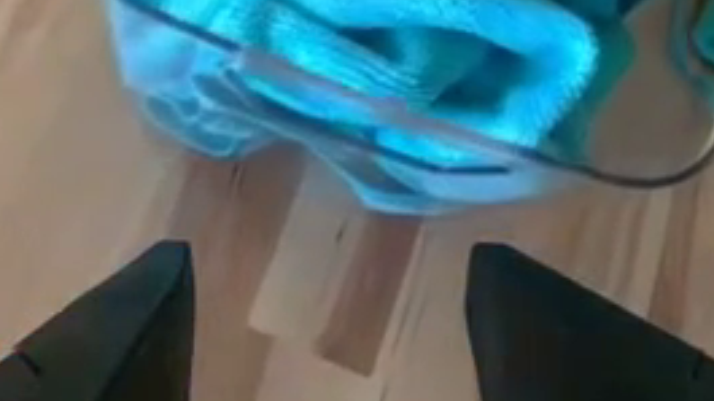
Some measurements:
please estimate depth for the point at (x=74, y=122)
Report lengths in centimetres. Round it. I'd estimate 29 cm.
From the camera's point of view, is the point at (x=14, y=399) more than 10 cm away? no
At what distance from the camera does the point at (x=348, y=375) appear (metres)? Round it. About 0.29 m from the camera.
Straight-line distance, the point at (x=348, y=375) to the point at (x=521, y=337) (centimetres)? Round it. ~21 cm
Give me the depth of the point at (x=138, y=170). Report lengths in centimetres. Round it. 29 cm from the camera.
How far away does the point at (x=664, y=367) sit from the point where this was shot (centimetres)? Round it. Around 8 cm.
